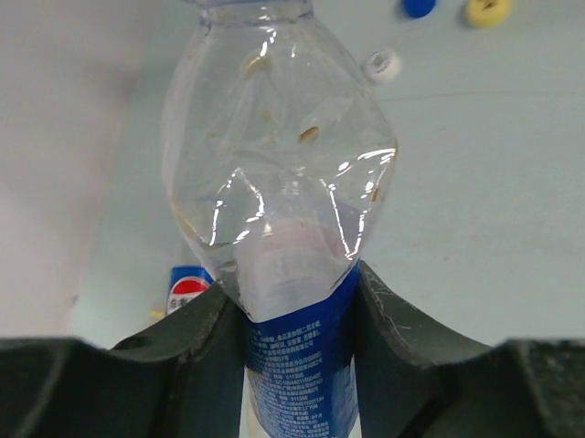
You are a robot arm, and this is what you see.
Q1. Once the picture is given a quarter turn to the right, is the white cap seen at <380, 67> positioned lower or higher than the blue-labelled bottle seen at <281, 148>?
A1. lower

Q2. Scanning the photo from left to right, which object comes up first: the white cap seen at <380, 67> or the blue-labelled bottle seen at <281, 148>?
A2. the blue-labelled bottle

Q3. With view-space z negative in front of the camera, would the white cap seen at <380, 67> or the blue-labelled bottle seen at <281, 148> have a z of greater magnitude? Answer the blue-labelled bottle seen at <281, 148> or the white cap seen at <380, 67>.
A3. the white cap

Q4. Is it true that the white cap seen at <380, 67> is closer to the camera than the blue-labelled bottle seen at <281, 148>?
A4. no

